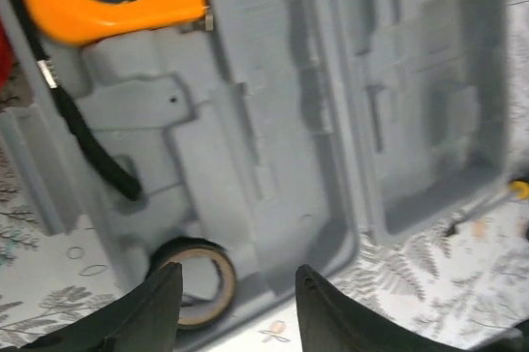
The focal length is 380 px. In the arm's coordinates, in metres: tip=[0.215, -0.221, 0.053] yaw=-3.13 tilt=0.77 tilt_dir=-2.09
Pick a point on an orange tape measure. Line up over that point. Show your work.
Orange tape measure: at (113, 8)
Where the gripper would land: (212, 252)
Error right in the picture ≈ -0.038 m
Error up in the picture ≈ 0.094 m
Picture right, in the arm's axes = (cos(yaw), sin(yaw)) = (cos(-3.13), sin(-3.13)) = (-1.000, -0.012)
Picture up, in the arm's axes = (-sin(yaw), cos(yaw)) = (0.012, -1.000)
Move = error right × picture right + error up × picture up = -0.038 × (-1.000, -0.012) + 0.094 × (0.012, -1.000) = (0.039, -0.094) m
Goal = tip + move = (0.215, -0.221) + (0.039, -0.094) = (0.254, -0.315) m
Distance to move = √(0.039² + (-0.094)²) = 0.102 m
Lined up already (within 0.02 m)? 0.102 ≥ 0.02, so no
